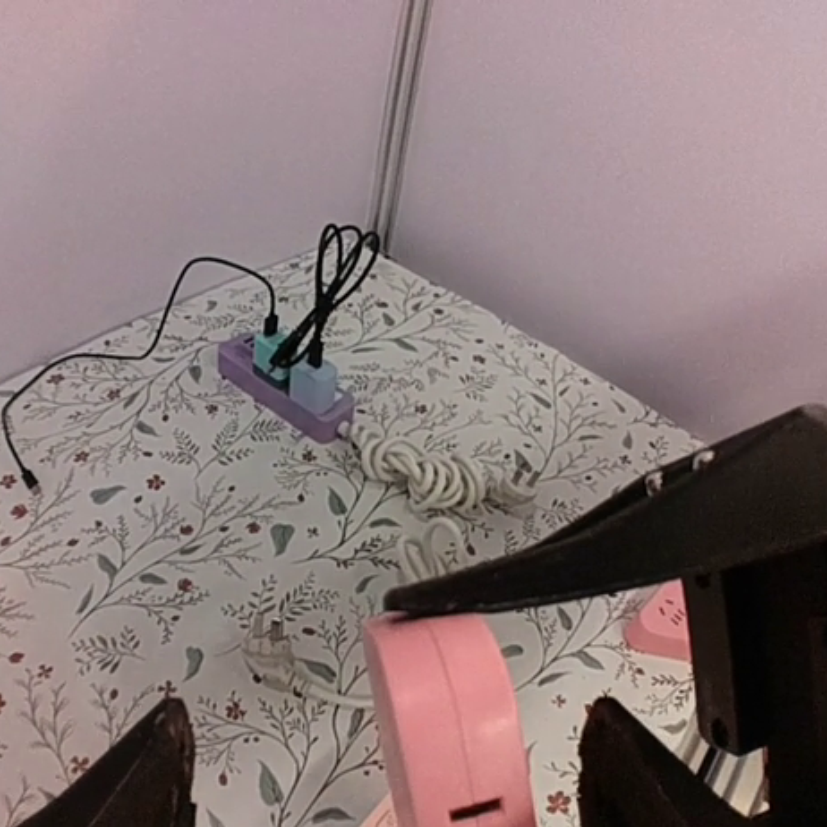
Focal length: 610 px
To be in line with the pink plug at (437, 734), the fingertips should slide 0.3 inches right.
In image space, the end effector points at the pink plug at (437, 734) after moving up.
Measured sideways from the fingers, the position of the loose white plug at (271, 648) is 3.1 inches left.
To be level with the loose white plug at (271, 648), the gripper must still advance 8.8 inches.
The camera sees the pink plug at (437, 734) at a depth of 2.9 inches.
